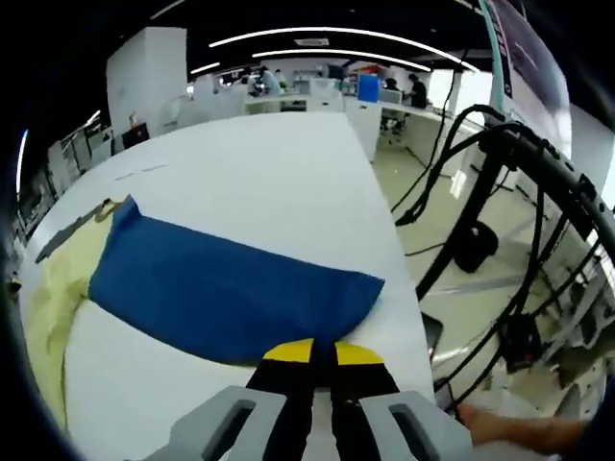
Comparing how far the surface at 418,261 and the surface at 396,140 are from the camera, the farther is the surface at 396,140.
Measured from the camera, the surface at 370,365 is 7.8 centimeters away.
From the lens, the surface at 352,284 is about 14.0 centimeters away.
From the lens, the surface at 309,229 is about 20.1 centimeters away.
